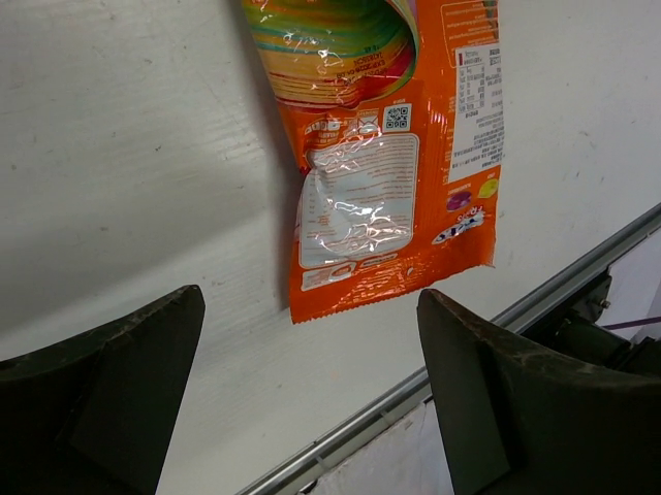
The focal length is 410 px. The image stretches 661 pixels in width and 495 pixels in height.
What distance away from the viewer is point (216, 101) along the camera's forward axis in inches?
6.27

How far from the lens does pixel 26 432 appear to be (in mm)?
64

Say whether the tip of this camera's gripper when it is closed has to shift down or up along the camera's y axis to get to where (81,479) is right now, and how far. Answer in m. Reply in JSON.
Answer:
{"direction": "down", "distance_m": 0.029}

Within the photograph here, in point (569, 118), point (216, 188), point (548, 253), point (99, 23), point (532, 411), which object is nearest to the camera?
point (532, 411)

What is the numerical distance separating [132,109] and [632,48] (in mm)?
369

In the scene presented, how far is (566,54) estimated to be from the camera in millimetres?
271

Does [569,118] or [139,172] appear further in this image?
[569,118]

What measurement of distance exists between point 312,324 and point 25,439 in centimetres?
17.9

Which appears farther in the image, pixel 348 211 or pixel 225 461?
pixel 225 461

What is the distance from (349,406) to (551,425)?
247mm

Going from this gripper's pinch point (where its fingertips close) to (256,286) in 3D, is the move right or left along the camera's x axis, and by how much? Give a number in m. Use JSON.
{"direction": "left", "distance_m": 0.028}

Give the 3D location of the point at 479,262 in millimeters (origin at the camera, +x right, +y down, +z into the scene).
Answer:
(92, 6, 238)

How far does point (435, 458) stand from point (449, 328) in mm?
364

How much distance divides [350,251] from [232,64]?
0.317 ft

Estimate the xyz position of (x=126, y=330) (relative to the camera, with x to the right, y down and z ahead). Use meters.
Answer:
(-0.048, 0.019, 0.099)

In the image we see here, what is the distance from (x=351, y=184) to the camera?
0.591ft

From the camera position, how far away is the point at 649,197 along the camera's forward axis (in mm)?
456

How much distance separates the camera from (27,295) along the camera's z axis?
0.149 meters

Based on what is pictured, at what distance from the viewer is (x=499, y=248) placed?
1.049 ft

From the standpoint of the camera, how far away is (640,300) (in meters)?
0.592

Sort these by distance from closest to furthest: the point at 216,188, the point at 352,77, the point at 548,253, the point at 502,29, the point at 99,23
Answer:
the point at 99,23 → the point at 352,77 → the point at 216,188 → the point at 502,29 → the point at 548,253

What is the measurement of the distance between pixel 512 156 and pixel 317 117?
0.184 meters

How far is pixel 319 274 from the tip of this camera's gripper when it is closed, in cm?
5.4

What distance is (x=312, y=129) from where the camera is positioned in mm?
161

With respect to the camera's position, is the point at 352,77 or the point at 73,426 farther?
the point at 352,77

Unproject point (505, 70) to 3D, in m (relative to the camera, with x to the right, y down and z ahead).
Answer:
(0.111, -0.110, 0.244)

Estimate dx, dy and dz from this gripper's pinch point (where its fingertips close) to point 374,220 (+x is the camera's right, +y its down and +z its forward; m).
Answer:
(0.030, -0.032, 0.044)
